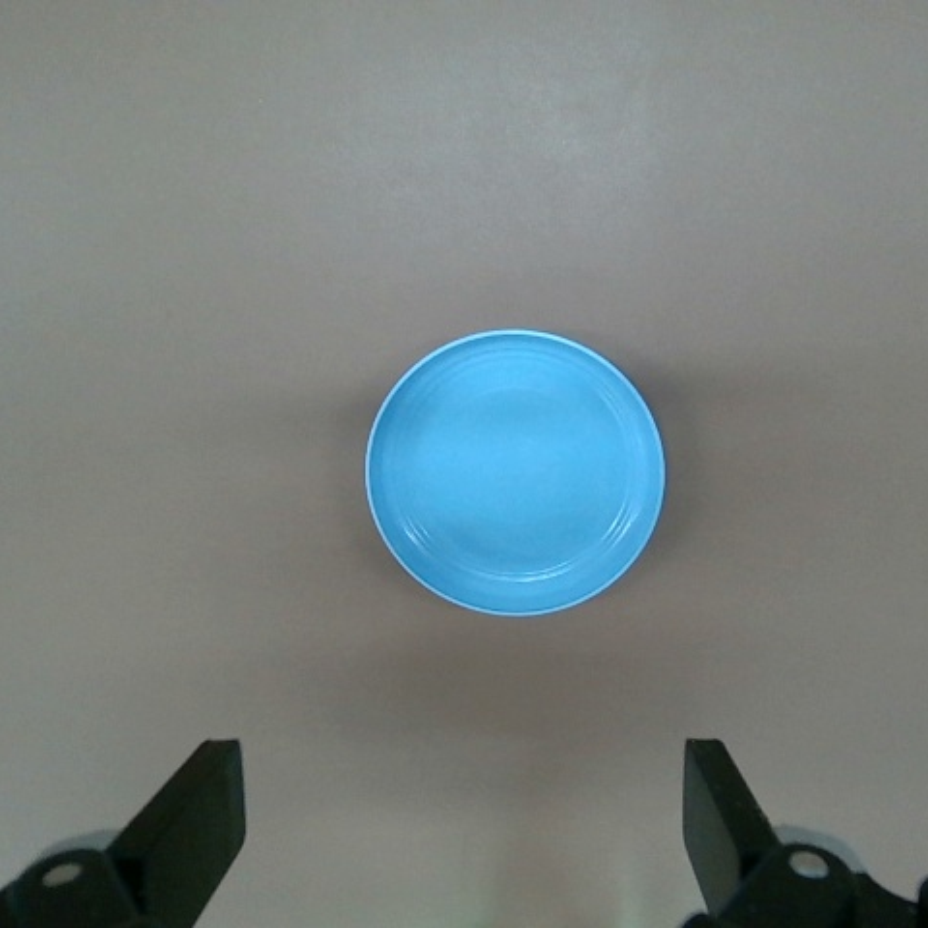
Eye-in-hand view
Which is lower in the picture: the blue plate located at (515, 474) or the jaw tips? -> the jaw tips
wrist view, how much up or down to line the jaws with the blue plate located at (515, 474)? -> up by 3.0 cm
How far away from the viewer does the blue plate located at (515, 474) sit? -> about 51.6 cm
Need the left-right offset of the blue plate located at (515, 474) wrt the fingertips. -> right by 1.1 cm
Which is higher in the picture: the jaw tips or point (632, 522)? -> point (632, 522)
